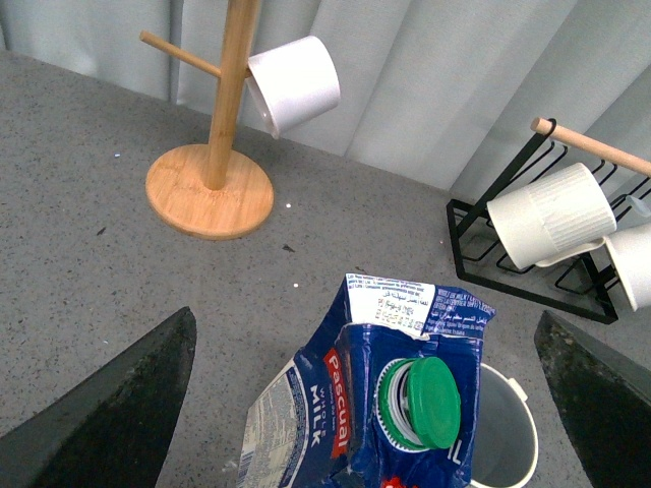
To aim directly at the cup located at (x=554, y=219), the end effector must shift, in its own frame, down.
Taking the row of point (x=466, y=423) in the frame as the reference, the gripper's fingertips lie above it.
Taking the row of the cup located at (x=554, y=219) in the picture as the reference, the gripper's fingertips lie below it.
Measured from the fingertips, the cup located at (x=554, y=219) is 366 mm away.
